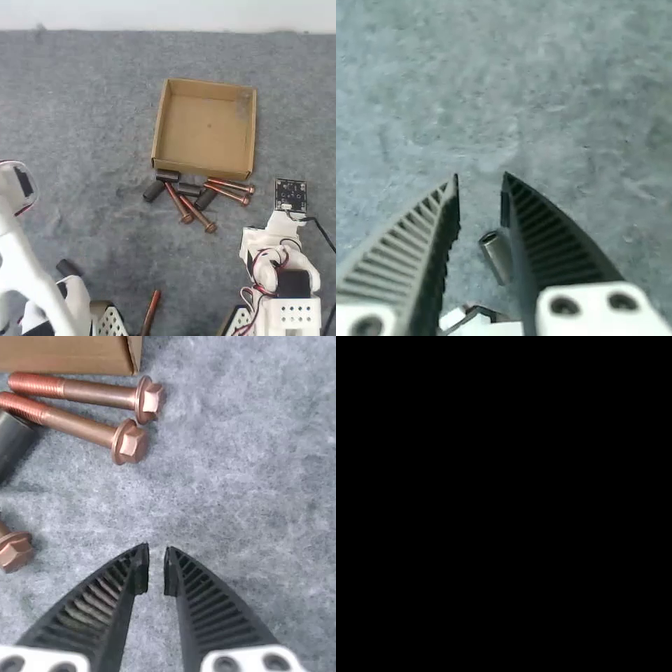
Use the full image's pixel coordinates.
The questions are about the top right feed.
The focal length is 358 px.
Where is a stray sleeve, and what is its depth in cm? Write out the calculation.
Position in the image: (497, 253)
Endpoints: (490, 231), (507, 285)
Span in pixels = √((507 - 490)² + (285 - 231)²) = 57 px
Real span ≈ 4.1 cm
Depth = focal length · real span / span in pixels = 358 · 4.1 / 57 = 25.8 cm
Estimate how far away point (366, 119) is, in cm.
24.1
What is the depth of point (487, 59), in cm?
23.3
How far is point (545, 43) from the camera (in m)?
0.230
